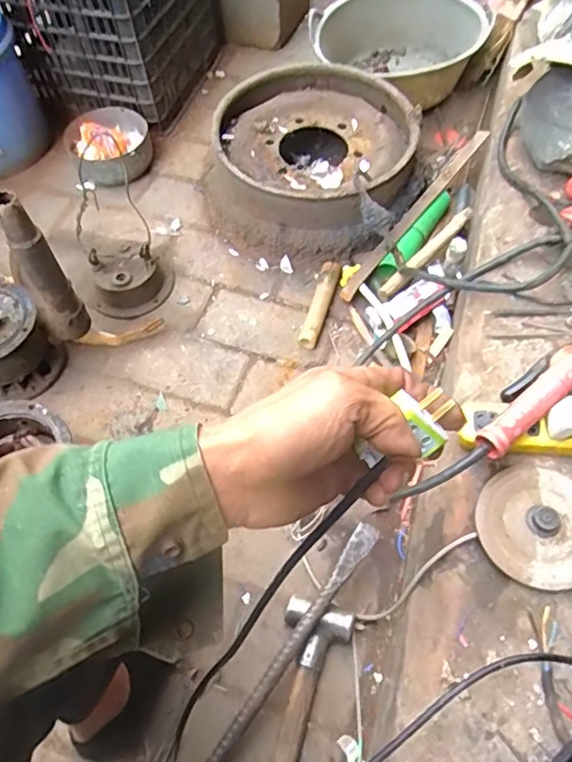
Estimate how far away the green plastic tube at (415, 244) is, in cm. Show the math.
Endpoints: (450, 196), (377, 282)
Real size ≈ 21.4 cm
Size in pixels = √((450 − 377)² + (282 − 196)²) = 113 px
Focal length ≈ 560 px
Distance = focal length × real size / size in pixels = 560 × 21.4 / 113 = 106.1 cm
